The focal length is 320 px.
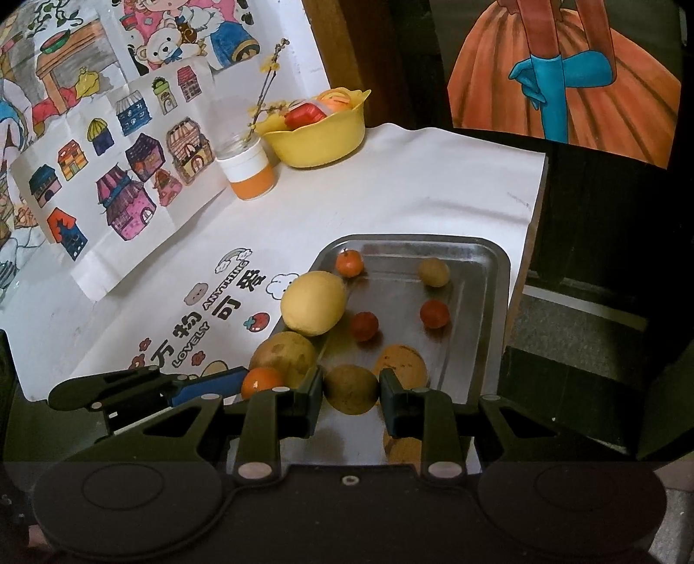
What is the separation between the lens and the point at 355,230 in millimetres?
400

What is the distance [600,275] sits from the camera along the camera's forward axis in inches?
31.44

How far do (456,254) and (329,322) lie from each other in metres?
0.145

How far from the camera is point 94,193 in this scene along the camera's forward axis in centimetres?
33.6

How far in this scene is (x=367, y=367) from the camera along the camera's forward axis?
0.268 meters

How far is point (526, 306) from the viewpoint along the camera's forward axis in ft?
3.155

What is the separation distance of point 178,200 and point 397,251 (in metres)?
0.361

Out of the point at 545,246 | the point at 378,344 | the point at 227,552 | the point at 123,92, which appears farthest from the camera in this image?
the point at 545,246

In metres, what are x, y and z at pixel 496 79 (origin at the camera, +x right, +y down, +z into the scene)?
(0.339, -0.508, 0.567)

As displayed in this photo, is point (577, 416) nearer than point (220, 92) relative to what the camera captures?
No

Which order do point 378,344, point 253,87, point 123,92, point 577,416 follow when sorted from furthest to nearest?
point 577,416
point 253,87
point 123,92
point 378,344

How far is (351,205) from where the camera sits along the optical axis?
438 mm

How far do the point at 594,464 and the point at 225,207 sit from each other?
599 millimetres

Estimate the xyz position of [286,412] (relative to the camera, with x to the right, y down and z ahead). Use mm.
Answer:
(-21, 36, 99)

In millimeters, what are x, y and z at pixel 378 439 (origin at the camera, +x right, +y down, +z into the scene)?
(21, 103, 224)

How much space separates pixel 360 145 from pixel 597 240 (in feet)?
2.361

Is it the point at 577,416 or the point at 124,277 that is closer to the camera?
the point at 124,277

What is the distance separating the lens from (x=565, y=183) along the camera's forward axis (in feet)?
2.199

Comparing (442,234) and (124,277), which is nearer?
(442,234)

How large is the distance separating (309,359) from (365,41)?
628 mm

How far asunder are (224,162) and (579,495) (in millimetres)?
556

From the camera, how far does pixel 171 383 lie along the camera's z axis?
0.595 feet

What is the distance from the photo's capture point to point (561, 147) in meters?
0.606
